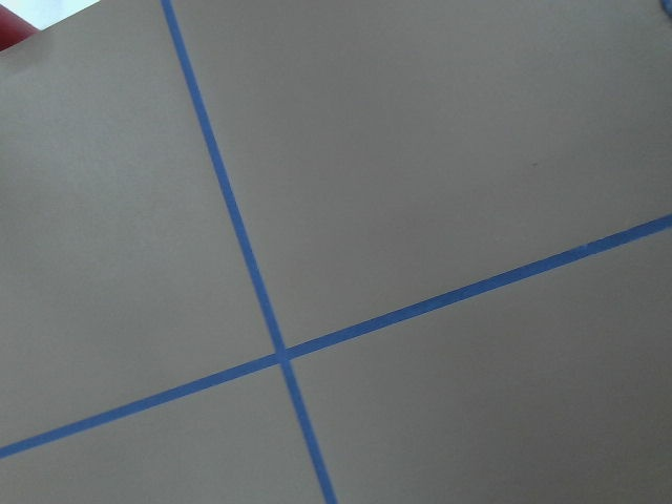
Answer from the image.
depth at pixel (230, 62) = 461 mm
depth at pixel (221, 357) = 442 mm
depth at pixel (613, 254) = 387 mm
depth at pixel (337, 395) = 420 mm
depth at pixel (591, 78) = 399 mm
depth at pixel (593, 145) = 395 mm
